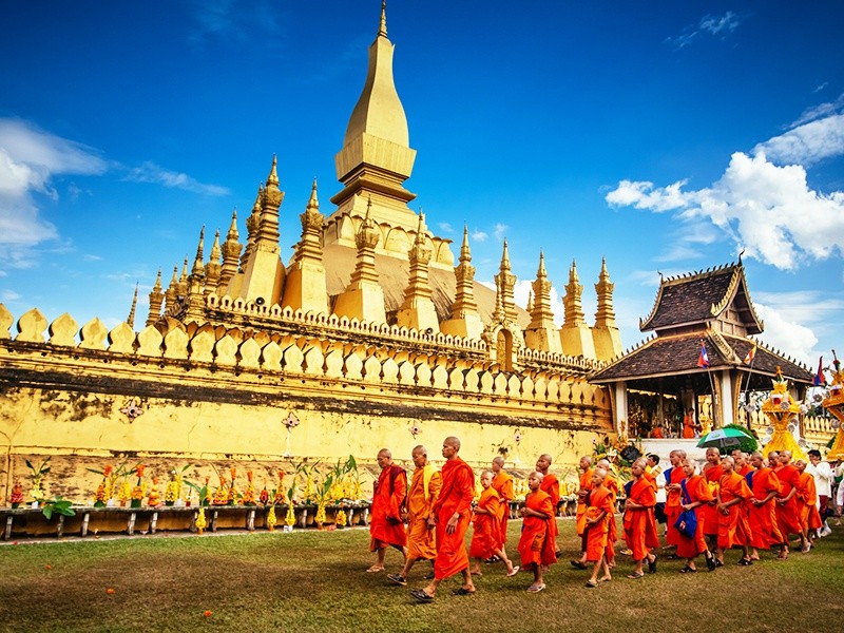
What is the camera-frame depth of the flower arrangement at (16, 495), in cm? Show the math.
Edge pixels: (19, 482), (14, 508)
True size parallel to the image plane: about 35.3 cm
Size in pixels = sqrt((19 - 14)^2 + (508 - 482)^2) = 26 px
Focal length: about 680 px
Depth = focal length * true size / size in pixels = 680 * 35.3 / 26 = 923.2 cm
